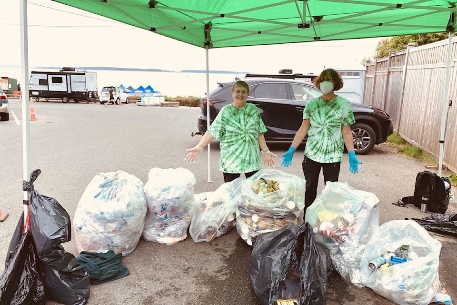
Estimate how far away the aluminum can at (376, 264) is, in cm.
268.2
